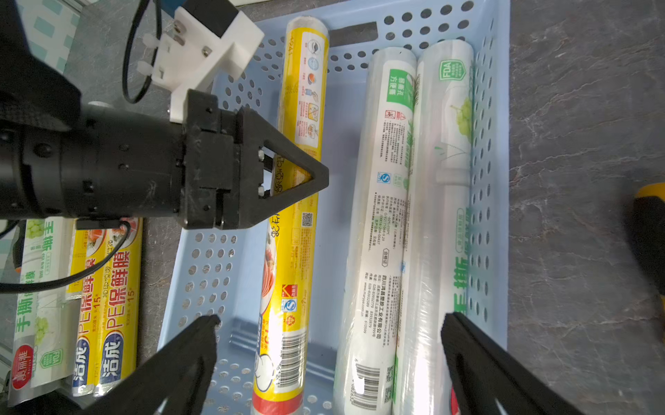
nearer to lens (the spot at (260, 366) / the spot at (567, 90)) ... the spot at (260, 366)
lens-to-spot at (428, 235) distance ... 18.4 centimeters
farther of the spot at (467, 99) and the spot at (495, 246) ... the spot at (467, 99)
the spot at (182, 20) distance from viewpoint ... 15.1 centimeters
lens-to-spot at (58, 18) distance ... 57.4 centimeters
